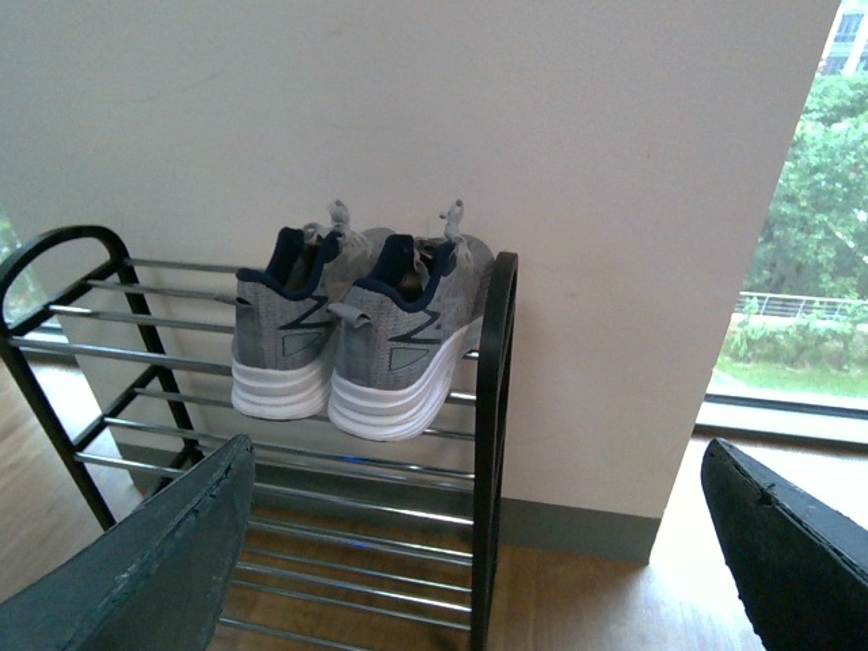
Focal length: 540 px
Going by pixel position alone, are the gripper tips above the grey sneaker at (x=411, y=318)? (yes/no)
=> No.
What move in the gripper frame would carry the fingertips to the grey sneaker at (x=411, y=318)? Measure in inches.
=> Shift 0.9 in to the left, 4.0 in down and 9.4 in forward.
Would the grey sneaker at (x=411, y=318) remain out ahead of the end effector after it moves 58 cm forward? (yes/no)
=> no
